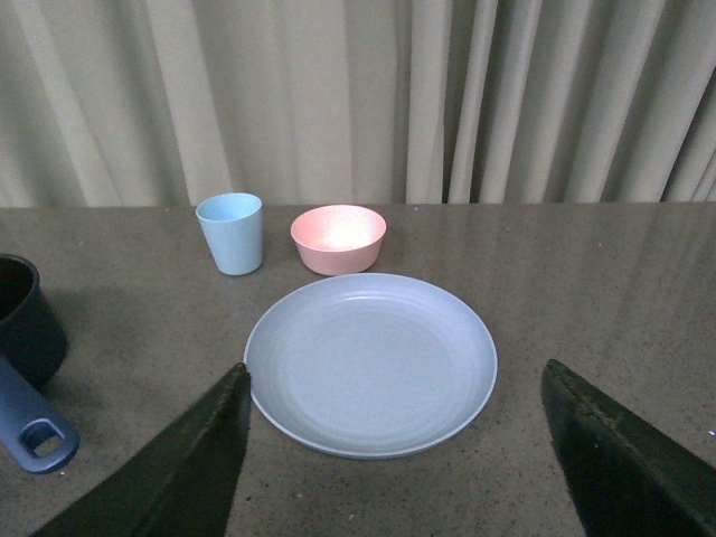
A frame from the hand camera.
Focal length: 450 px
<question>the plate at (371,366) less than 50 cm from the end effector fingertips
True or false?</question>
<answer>true</answer>
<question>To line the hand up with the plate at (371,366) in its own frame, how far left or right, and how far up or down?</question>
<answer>right by 0.4 cm, down by 21.3 cm</answer>
